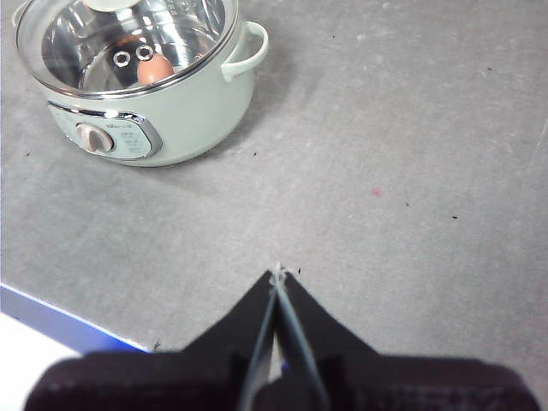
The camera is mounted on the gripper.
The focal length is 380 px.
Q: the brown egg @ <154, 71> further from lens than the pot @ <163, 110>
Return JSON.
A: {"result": true}
